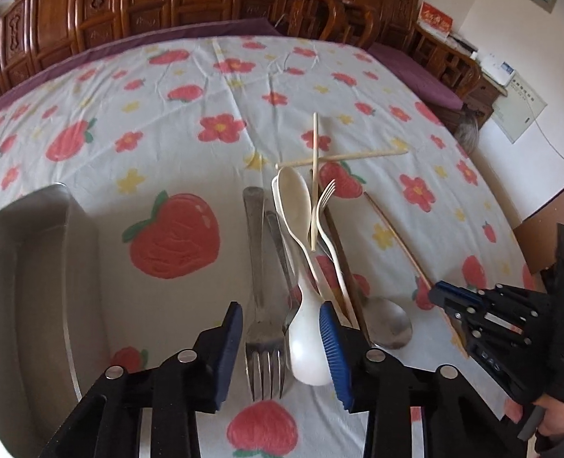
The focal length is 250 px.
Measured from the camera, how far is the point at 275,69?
1.186 ft

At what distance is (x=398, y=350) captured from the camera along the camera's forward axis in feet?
0.580

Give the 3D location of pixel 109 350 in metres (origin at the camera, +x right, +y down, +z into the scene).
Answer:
(-0.129, 0.087, 0.136)

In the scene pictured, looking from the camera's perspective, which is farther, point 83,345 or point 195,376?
point 83,345

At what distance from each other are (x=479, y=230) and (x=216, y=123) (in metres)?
0.372

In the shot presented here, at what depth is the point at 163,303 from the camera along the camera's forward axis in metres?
0.164

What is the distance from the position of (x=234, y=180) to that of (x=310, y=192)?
7.3 cm

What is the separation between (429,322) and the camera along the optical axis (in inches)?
7.65

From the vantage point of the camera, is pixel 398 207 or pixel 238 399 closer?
pixel 238 399

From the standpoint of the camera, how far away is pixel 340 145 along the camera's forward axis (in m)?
0.284

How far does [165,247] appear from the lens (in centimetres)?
18.6

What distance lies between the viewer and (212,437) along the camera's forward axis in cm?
12.3

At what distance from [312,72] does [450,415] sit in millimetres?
472

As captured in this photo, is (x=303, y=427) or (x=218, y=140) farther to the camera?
(x=218, y=140)

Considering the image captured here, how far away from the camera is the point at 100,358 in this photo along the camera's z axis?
118 millimetres

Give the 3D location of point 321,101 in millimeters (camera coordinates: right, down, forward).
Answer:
(57, -188, 331)

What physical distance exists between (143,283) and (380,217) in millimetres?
225

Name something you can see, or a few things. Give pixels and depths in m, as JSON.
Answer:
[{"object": "white ceramic spoon", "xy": [307, 347], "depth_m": 0.149}, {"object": "metal fork", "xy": [262, 327], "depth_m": 0.168}]
